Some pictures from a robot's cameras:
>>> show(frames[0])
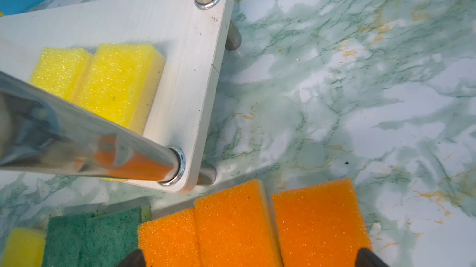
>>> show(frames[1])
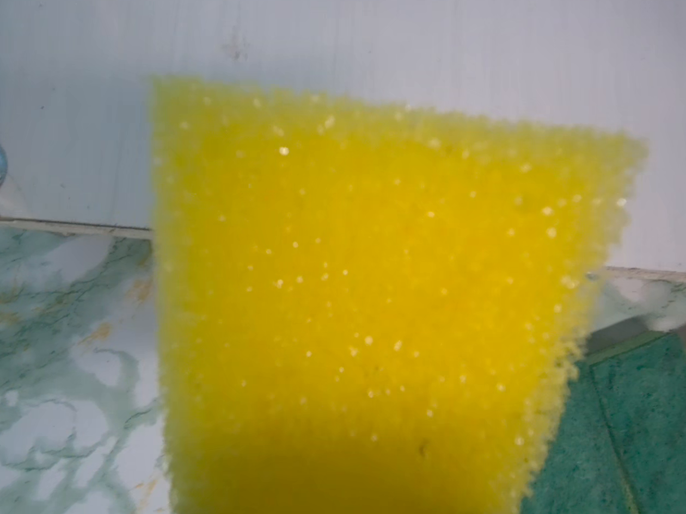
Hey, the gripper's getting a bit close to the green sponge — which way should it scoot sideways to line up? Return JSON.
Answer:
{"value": "right"}
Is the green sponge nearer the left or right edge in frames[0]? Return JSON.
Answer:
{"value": "left"}
